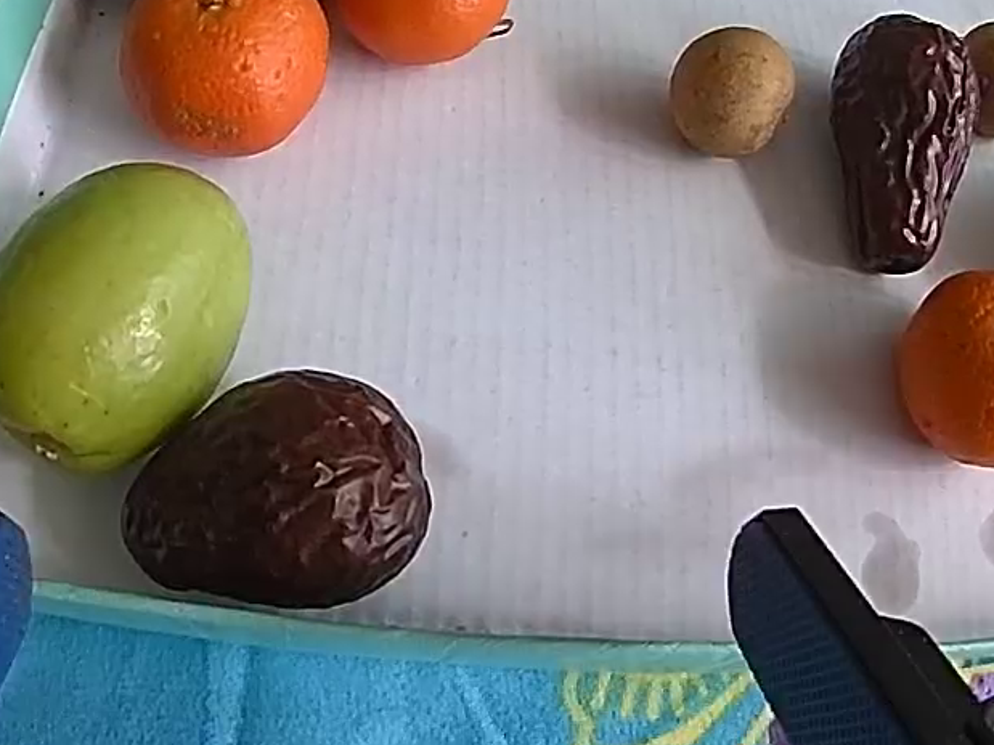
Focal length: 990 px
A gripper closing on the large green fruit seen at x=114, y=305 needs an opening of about 4 cm.
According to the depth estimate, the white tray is 17 cm from the camera.
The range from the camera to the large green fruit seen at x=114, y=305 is 14 cm.
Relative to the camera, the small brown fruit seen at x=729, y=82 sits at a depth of 18 cm.
